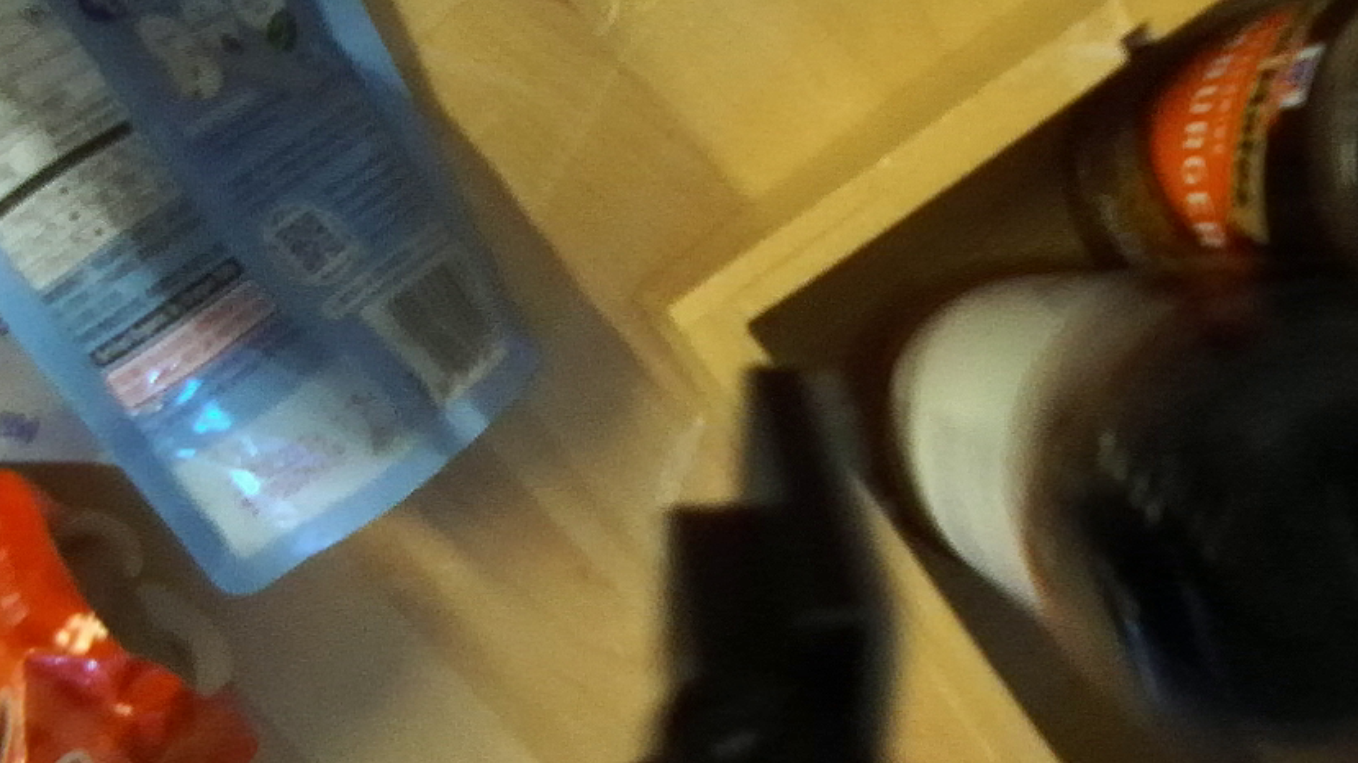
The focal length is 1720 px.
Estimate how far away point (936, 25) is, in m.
0.27
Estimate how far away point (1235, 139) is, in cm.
20.0
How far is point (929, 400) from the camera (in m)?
0.23
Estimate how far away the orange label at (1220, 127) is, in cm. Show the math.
Actual size ≈ 2.7 cm
Endpoints: (1191, 238), (1250, 20)
Size in pixels = √((1250 − 1191)² + (238 − 20)²) = 226 px
Distance from the camera = focal length × actual size ÷ size in pixels = 1720 × 2.7 ÷ 226 = 20.5 cm
